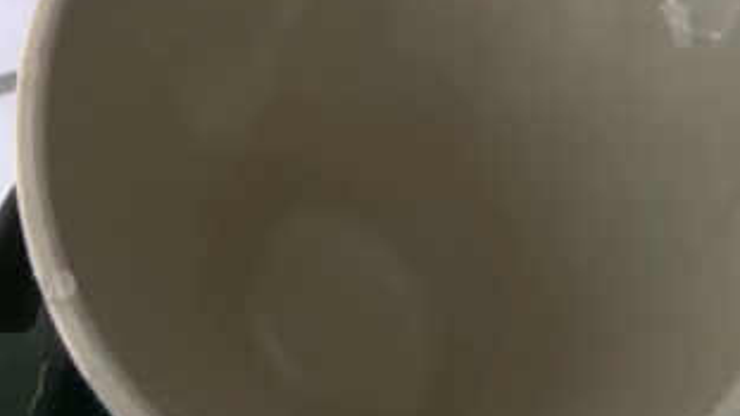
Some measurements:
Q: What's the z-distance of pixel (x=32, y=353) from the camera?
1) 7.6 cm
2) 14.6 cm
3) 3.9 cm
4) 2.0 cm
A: 1
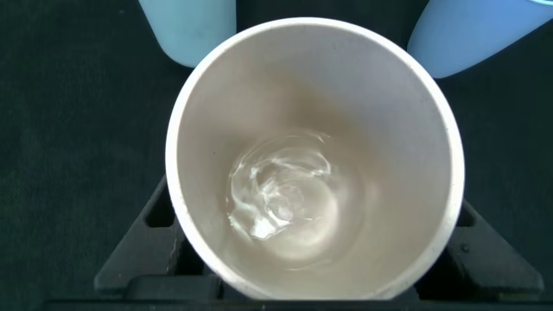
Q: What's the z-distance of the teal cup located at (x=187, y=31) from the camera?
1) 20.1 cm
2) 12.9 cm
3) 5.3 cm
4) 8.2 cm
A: 1
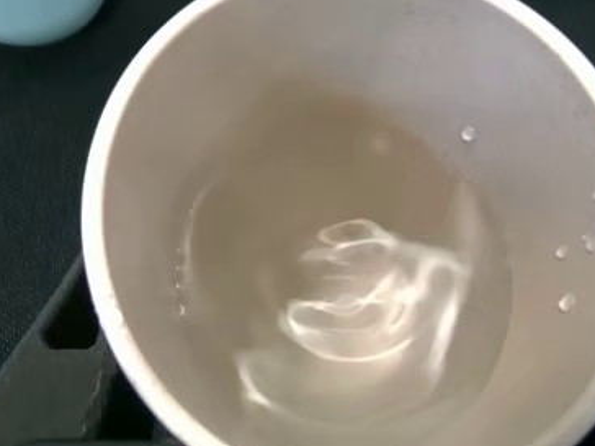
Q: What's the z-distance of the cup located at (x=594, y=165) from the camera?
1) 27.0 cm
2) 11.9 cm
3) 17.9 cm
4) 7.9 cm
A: 4
